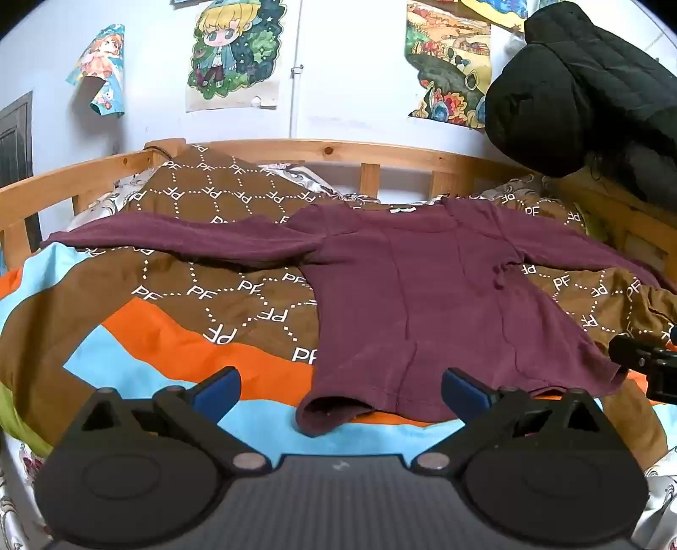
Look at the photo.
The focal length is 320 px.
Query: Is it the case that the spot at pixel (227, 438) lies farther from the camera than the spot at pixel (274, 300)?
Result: no
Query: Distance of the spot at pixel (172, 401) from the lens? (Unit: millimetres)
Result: That's 79 mm.
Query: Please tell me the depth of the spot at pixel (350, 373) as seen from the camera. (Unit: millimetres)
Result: The spot at pixel (350, 373) sits about 238 mm away.
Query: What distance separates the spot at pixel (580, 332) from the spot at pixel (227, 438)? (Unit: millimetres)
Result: It's about 441 mm.
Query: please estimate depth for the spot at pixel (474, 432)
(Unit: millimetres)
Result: Somewhere near 68 mm.
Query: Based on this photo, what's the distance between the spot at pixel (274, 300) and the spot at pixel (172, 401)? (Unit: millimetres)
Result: 320 mm or so.
